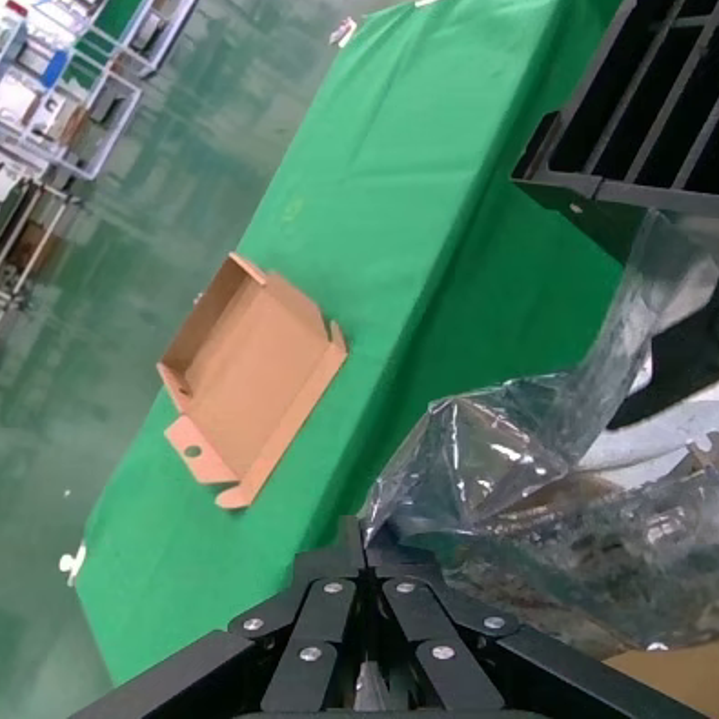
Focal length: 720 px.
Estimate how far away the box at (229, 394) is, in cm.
103.3
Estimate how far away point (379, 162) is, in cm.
109.3
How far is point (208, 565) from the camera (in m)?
0.943
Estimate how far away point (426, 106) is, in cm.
106.3
